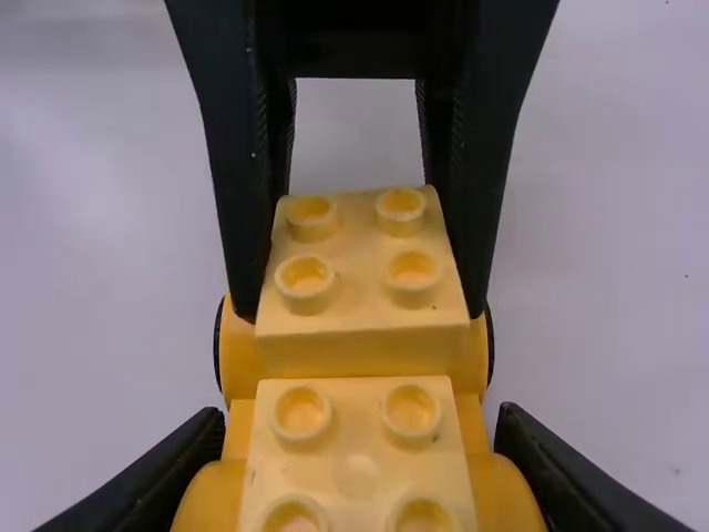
The top block seen at 362,282 is at a depth of 7.5 centimeters.
The camera is separated from the dark wheel seen at 215,355 by 9.4 centimeters.
From the image, the width of the top block seen at 362,282 is estimated at 3.3 centimeters.
